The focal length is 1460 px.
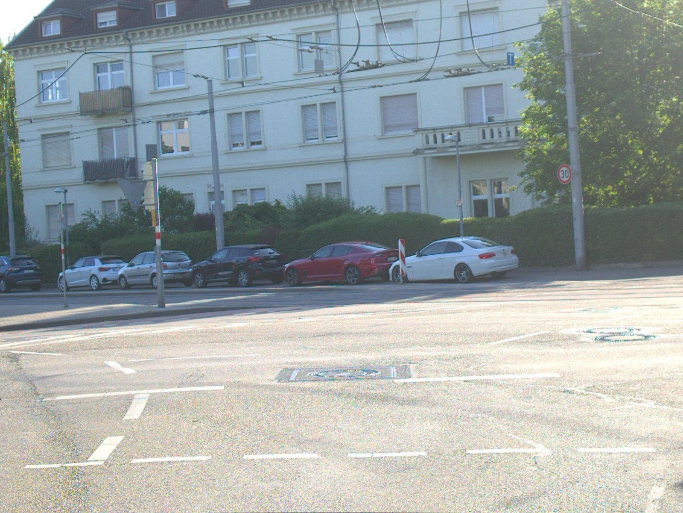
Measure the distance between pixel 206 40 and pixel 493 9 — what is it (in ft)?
52.9

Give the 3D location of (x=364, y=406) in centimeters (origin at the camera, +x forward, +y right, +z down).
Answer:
(1183, 19, 121)

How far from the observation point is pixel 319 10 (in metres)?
72.4

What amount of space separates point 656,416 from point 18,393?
20.2 feet

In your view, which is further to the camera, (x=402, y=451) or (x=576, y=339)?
(x=576, y=339)

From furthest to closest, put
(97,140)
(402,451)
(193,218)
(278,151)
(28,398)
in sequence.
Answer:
(97,140)
(278,151)
(193,218)
(28,398)
(402,451)

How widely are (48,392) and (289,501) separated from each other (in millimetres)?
6309

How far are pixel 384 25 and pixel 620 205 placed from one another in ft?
79.5

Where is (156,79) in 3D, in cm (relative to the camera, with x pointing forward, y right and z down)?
(7761, -987, -933)

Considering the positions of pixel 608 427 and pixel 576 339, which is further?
pixel 576 339

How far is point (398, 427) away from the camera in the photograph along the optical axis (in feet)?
35.1

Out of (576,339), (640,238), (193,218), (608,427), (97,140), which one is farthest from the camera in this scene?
(97,140)

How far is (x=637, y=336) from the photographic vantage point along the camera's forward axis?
17048mm

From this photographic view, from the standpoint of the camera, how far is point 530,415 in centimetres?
1099

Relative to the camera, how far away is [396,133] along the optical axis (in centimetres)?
7089

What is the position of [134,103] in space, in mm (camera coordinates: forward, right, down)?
(77202, -10964, -8040)

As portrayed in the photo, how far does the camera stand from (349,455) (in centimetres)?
956

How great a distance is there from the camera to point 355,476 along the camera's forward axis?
28.8 ft

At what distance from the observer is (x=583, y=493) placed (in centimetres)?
813

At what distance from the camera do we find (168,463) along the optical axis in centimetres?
931

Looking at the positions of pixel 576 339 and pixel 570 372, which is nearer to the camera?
pixel 570 372

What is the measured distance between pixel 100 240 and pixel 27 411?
55.9 m

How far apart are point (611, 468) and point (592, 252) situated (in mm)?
36664
